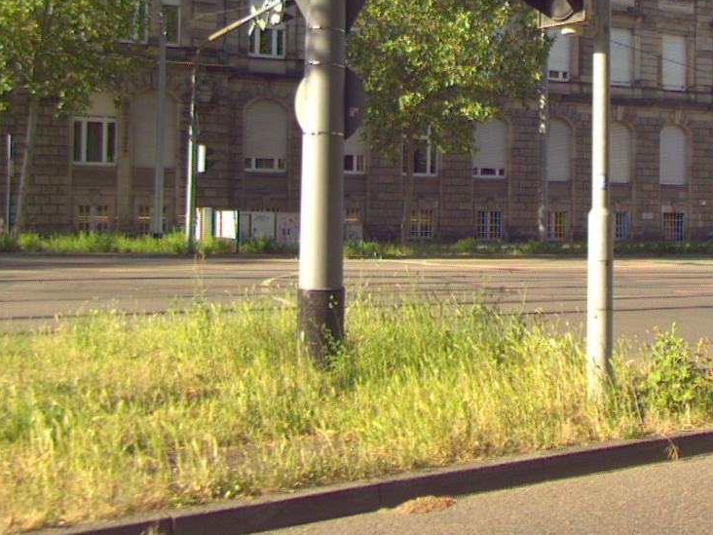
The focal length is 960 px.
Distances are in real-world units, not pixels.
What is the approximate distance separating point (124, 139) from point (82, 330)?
29630mm

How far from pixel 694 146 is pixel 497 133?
37.1ft

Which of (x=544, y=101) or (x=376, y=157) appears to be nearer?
(x=376, y=157)

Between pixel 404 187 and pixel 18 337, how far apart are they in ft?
88.2

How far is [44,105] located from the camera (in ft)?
116

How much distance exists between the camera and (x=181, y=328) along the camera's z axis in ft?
25.3

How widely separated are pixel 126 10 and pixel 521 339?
27344 mm

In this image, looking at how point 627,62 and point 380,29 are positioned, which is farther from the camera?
point 627,62

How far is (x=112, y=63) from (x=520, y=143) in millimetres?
19487

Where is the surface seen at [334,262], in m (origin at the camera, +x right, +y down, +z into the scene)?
(-0.15, -0.04, 7.14)

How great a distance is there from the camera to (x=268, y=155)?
132 ft

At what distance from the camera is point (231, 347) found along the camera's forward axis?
731 cm

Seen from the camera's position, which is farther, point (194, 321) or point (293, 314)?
point (194, 321)

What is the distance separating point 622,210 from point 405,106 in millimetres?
19683

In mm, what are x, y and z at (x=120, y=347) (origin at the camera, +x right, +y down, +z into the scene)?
(-1746, 559, 7338)

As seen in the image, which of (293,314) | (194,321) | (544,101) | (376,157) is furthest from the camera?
(544,101)

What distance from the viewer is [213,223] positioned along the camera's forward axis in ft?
102

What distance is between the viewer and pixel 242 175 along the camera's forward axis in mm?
39349

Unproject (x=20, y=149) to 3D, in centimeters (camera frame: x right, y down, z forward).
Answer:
(-1012, -348, 2959)

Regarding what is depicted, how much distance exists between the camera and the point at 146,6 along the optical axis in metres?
36.5

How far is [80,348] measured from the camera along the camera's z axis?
24.3 feet

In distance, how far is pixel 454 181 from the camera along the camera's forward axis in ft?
140

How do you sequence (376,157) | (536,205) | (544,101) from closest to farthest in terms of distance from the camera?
(536,205) → (376,157) → (544,101)
